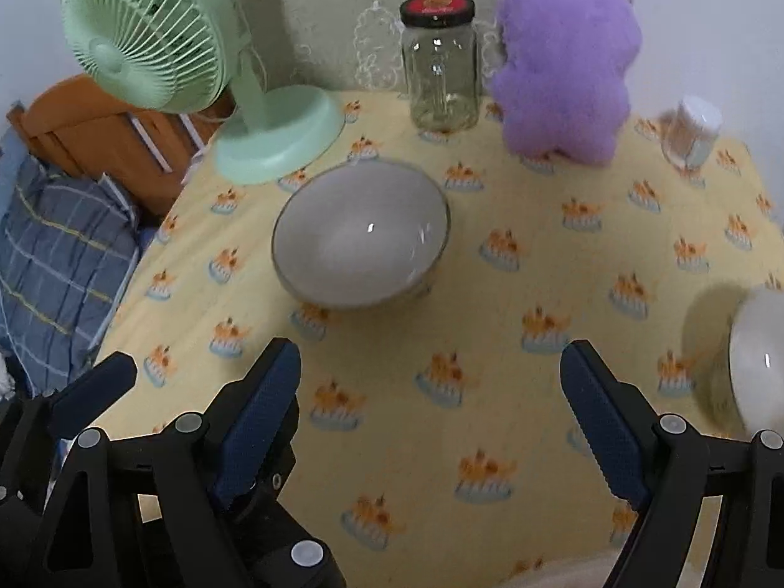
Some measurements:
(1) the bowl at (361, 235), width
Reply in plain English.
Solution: 12.4 cm
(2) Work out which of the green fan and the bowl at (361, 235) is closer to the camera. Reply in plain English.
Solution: It's the green fan.
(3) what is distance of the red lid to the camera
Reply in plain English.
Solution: Roughly 30.0 cm.
